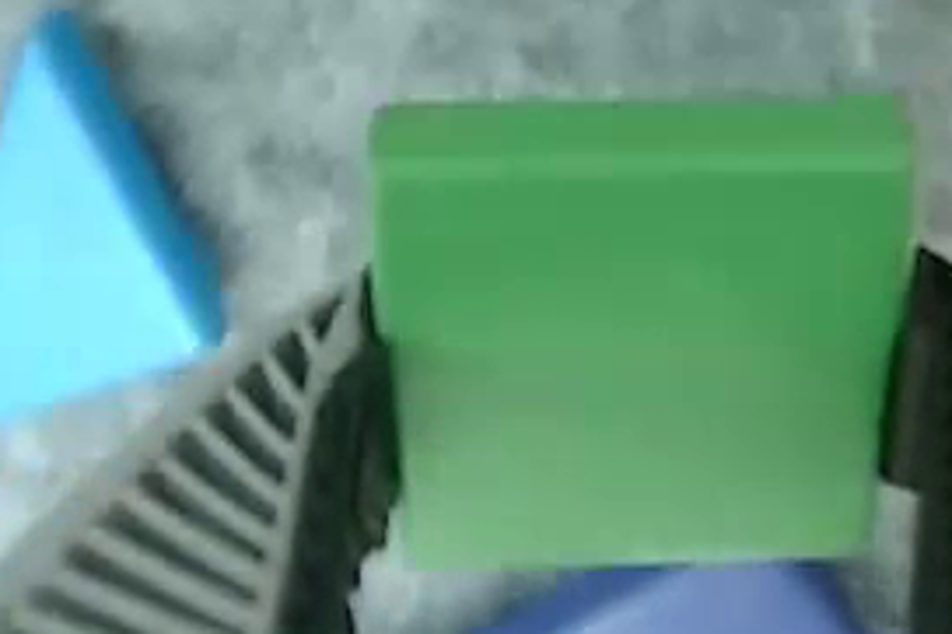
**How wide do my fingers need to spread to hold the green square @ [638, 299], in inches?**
1.5

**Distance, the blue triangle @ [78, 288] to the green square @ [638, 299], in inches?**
2.2

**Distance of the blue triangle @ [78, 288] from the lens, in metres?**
0.140

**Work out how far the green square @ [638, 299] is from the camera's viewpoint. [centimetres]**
11.4

